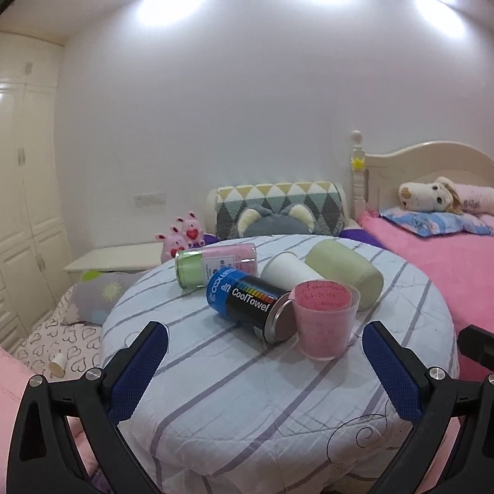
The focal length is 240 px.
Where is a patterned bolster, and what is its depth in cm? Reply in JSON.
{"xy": [321, 196], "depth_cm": 118.1}
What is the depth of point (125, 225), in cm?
148.2
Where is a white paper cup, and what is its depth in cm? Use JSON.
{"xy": [284, 271], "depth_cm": 30.6}
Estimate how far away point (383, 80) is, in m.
1.017
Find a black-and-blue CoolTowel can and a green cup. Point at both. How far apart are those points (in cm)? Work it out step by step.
Black-and-blue CoolTowel can: pixel (239, 296), depth ≈ 26.3 cm
Green cup: pixel (336, 263), depth ≈ 30.8 cm
Gap across the image ≈ 12.8 cm
Depth gap = 30.8 − 26.3 = 4.5 cm
Total distance = √(gap across the image² + depth gap²) = √(12.8² + 4.5²) = 13.6 cm
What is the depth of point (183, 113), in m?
1.188
